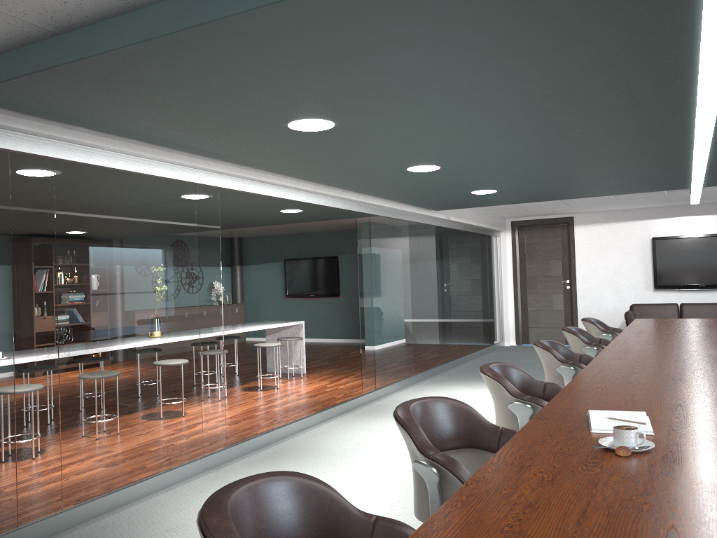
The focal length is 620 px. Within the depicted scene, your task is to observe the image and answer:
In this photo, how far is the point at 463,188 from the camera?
5.83 metres

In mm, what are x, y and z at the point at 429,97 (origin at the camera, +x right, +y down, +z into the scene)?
(327, -788, 2859)

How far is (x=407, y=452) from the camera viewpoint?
14.2ft

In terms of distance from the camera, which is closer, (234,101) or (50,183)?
(234,101)

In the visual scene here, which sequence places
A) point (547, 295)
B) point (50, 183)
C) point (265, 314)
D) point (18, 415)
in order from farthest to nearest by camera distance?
point (265, 314), point (547, 295), point (50, 183), point (18, 415)

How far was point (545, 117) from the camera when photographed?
3.29 metres

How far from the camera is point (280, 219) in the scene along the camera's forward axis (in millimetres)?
8067

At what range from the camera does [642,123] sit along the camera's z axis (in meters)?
3.50

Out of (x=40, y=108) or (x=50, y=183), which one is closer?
(x=40, y=108)

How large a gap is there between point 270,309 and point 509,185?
26.9ft

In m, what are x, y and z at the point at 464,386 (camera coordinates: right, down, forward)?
(1.17, 1.29, 6.86)

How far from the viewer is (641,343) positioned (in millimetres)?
4252

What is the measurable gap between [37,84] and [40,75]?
12 centimetres

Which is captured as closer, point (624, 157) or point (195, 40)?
point (195, 40)

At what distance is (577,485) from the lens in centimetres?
145

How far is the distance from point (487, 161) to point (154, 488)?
3.09 metres

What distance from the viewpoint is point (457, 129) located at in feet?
11.4

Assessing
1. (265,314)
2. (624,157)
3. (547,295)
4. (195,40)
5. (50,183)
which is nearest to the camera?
(195,40)

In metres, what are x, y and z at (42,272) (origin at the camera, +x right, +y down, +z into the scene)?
(-1.57, 0.02, 3.08)

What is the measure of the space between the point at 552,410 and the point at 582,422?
20 cm

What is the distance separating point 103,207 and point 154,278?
53 cm

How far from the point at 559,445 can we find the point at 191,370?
273 cm

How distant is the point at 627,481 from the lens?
146 centimetres
